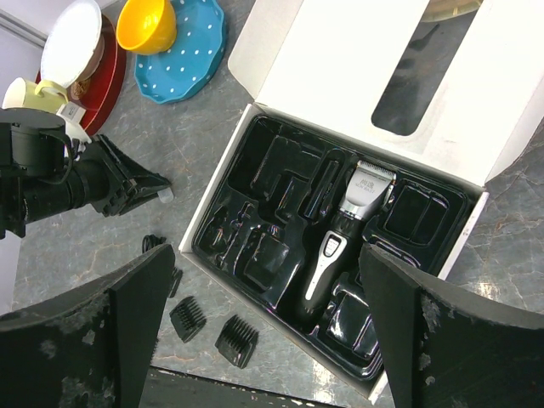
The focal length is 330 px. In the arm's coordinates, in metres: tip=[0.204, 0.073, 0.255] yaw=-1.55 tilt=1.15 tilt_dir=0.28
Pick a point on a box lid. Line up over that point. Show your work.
Box lid: pixel (314, 59)
Where the gripper would land: (368, 263)
Gap right in the picture ≈ -0.041 m
Gap up in the picture ≈ 0.224 m
Picture right, in the arm's axes = (cos(yaw), sin(yaw)) = (cos(-1.55), sin(-1.55)) = (0.021, -1.000)
Picture up, in the arm's axes = (-sin(yaw), cos(yaw)) = (1.000, 0.021)
Move = gap right · picture right + gap up · picture up = -0.041 · (0.021, -1.000) + 0.224 · (1.000, 0.021) = (0.223, 0.046) m
Target = tip + move = (0.204, 0.073) + (0.223, 0.046) = (0.427, 0.119) m
Length of the move = √(0.223² + 0.046²) = 0.228 m
Lined up before the move (within 0.02 m)? 0.228 ≥ 0.02, so no
